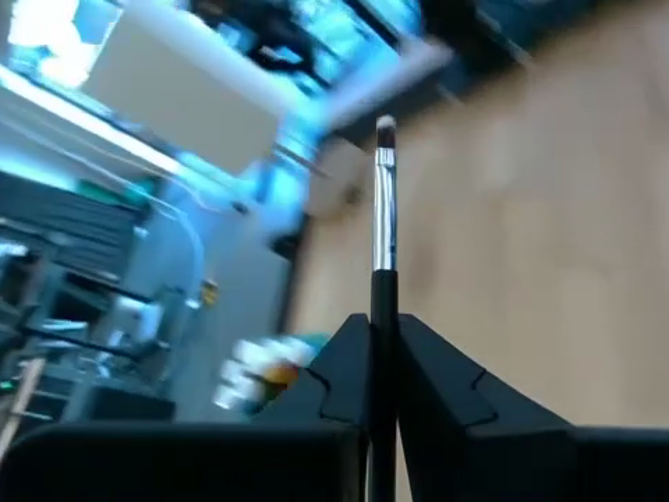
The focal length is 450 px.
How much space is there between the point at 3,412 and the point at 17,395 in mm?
187

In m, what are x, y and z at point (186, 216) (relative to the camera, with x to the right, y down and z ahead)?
(-1.364, -0.313, 4.147)

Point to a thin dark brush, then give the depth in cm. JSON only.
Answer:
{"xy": [382, 223], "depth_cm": 10.7}

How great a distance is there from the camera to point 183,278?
3583 millimetres

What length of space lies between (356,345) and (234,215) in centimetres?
334.1

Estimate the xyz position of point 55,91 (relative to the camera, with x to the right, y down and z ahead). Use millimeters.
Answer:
(-2645, -1510, 4250)

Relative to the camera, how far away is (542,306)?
424 millimetres

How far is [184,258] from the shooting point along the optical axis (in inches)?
147.16

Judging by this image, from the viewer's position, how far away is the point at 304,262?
0.776 metres

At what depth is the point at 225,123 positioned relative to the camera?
1.981ft

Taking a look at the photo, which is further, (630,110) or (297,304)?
(297,304)

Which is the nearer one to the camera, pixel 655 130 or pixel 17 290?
pixel 655 130

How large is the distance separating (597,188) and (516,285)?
11.9 cm

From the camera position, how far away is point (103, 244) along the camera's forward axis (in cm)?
415.6

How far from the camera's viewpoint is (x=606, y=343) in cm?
37.0

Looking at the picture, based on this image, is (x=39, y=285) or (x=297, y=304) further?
(x=39, y=285)

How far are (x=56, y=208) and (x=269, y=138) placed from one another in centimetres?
436.3

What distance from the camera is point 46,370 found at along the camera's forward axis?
2.592 m
